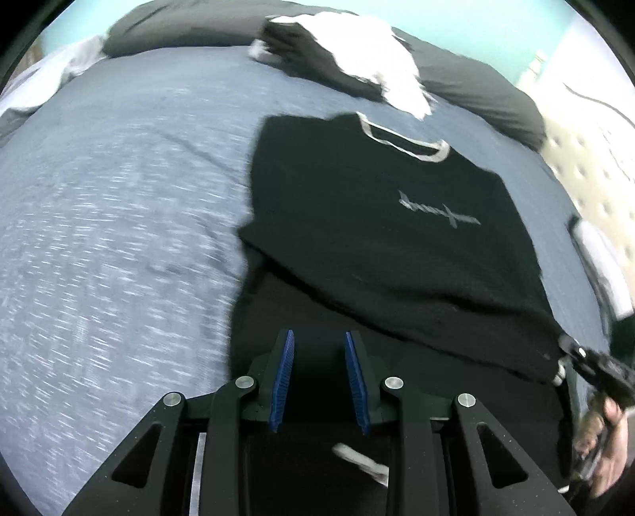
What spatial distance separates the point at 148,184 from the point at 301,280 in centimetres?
17.5

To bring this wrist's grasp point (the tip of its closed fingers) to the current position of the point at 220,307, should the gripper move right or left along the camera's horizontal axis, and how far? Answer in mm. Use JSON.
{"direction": "left", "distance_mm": 68}

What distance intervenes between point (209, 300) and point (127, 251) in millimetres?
85

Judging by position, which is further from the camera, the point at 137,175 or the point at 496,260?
the point at 496,260

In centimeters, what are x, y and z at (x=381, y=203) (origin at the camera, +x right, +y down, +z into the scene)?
(6.3, -6.7, 23.3)

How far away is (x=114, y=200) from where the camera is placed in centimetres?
16.5

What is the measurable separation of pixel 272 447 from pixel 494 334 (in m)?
0.226

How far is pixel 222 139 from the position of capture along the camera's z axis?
0.771 ft

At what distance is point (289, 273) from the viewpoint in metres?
0.175

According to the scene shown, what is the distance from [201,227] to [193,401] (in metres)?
0.145

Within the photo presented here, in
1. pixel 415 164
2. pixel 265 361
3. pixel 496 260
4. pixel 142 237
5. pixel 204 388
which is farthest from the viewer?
pixel 415 164

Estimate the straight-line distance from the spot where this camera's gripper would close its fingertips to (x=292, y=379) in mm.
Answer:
40

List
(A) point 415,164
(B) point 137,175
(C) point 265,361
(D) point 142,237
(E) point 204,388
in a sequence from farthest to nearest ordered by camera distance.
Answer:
(A) point 415,164 → (B) point 137,175 → (D) point 142,237 → (E) point 204,388 → (C) point 265,361

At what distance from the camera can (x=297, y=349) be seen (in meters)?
0.153

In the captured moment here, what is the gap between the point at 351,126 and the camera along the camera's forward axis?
0.934ft

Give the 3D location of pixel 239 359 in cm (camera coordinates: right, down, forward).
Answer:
(-5.1, 5.8, 14.5)

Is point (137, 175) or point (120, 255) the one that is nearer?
point (120, 255)

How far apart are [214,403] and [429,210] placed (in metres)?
0.270

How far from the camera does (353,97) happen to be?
39.6 centimetres

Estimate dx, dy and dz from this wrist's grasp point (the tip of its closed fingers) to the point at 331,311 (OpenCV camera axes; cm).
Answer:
(0.9, -0.6, 4.1)

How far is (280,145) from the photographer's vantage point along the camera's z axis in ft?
0.754

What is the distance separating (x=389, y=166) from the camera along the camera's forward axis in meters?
0.274

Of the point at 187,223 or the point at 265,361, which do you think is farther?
the point at 187,223

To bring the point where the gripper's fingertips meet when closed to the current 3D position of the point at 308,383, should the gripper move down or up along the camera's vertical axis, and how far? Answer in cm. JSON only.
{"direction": "down", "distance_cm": 3.7}

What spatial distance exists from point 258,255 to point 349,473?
6.54 inches

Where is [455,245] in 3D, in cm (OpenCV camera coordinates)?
(15.1, -2.7, 23.9)

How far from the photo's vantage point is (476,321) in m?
0.198
